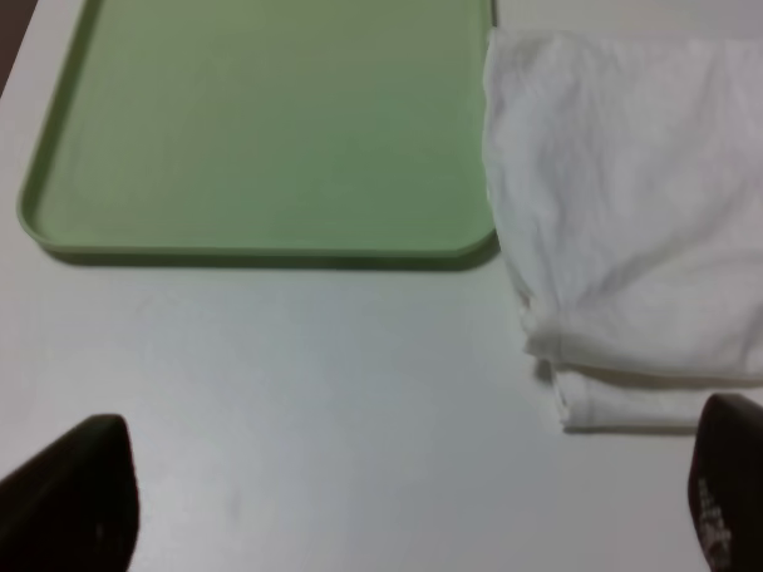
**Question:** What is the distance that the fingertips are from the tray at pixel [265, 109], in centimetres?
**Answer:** The tray at pixel [265, 109] lies roughly 34.6 cm from the fingertips.

